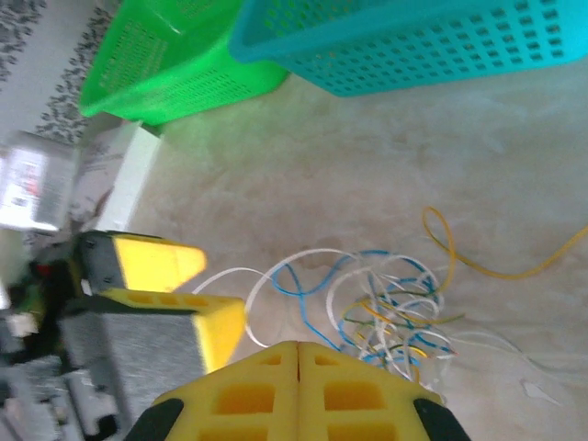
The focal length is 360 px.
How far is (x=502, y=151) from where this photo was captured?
9.16 inches

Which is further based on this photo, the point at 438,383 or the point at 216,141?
the point at 216,141

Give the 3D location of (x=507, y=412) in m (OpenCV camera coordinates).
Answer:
(0.110, 0.097, 0.184)

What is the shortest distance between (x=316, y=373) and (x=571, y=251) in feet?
0.616

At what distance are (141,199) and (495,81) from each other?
447mm

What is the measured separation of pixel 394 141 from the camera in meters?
0.286

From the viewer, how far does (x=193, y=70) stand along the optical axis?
34.1cm

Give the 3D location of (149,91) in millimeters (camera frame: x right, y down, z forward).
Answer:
(-162, -149, 401)

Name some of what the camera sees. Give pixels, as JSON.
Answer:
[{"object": "cables", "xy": [386, 303]}]

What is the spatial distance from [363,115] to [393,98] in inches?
1.12

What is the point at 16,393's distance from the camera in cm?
14.1

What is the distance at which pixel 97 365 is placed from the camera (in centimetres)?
13.5

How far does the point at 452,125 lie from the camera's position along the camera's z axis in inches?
10.24

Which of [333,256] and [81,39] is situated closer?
[333,256]

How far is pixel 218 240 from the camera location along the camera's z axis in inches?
14.77

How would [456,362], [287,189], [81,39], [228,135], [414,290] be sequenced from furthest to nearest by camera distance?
[81,39] > [228,135] > [287,189] > [414,290] > [456,362]

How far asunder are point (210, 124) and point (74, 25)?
430 mm

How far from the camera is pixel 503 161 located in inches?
9.05
